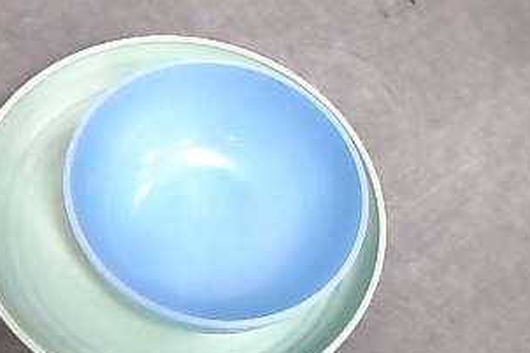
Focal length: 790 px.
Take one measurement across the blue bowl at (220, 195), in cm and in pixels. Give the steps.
Actual size ≈ 13.7 cm
Edges: (65, 195), (367, 195)
Size in pixels = 367 − 65 = 302 px
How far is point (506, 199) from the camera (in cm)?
45.6
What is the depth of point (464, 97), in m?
0.482
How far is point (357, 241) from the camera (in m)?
0.360
